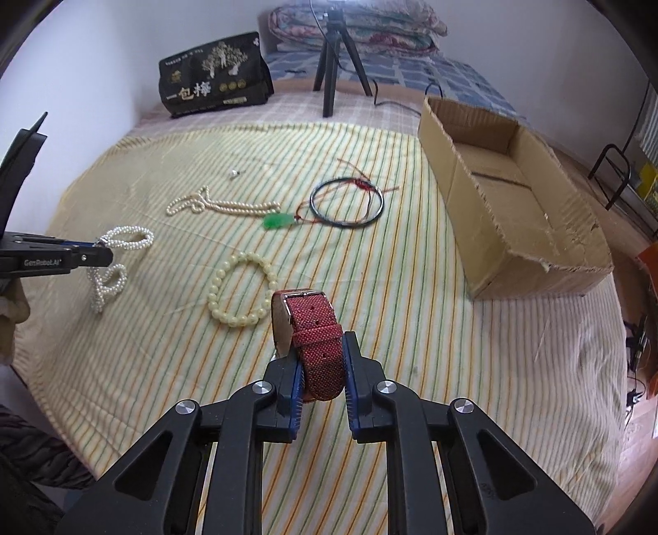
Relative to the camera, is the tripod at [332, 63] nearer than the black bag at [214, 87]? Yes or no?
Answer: Yes.
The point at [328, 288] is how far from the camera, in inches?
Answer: 7.4 in.
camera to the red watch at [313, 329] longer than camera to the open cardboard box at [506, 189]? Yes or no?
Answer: No.
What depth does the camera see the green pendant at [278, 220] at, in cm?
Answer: 22.2 cm.
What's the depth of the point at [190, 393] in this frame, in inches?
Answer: 5.8 in.
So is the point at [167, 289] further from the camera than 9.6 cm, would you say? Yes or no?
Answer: Yes.
